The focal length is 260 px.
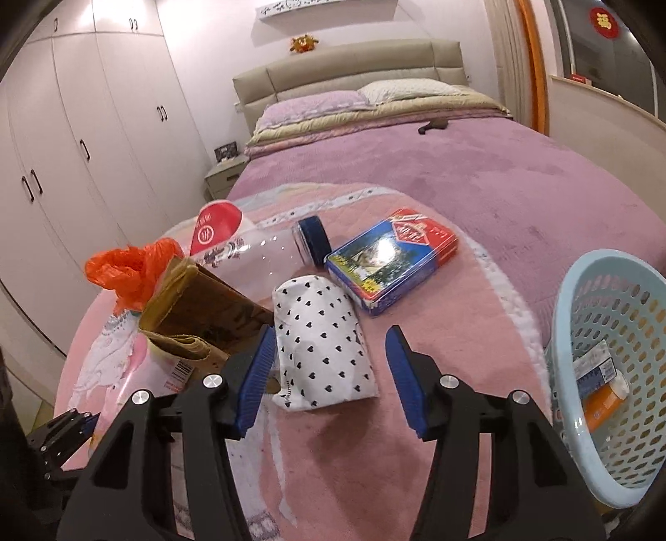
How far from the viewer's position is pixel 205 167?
1931mm

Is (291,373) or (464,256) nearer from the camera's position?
(291,373)

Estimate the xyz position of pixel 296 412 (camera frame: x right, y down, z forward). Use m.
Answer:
(-0.022, 0.084, 0.135)

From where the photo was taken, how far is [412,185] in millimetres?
679

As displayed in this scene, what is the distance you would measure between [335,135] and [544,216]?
3.717ft

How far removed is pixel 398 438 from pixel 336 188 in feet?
0.89

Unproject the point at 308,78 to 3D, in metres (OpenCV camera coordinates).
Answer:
(-0.180, -1.441, 1.516)

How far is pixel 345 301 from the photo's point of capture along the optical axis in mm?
162

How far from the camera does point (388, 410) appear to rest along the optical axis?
0.12 m

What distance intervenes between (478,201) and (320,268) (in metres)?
0.54

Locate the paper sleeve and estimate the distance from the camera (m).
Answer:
(200, 316), 0.123 m

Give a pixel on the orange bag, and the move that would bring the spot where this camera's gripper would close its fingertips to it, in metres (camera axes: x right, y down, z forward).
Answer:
(129, 271), offset (-0.175, -0.036, 0.040)

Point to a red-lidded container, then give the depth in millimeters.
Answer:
(217, 229), 240 millimeters

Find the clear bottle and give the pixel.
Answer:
(267, 254)

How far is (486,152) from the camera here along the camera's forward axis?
78.1 centimetres

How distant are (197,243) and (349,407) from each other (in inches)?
8.31

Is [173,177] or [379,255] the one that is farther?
[173,177]

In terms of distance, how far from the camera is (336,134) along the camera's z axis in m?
1.27

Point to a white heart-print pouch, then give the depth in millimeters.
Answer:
(325, 341), 133 millimeters

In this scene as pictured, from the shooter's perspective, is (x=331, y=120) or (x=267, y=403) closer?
(x=267, y=403)

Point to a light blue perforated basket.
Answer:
[635,347]

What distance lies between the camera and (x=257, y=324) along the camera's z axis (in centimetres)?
14.5

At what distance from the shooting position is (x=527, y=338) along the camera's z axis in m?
0.12
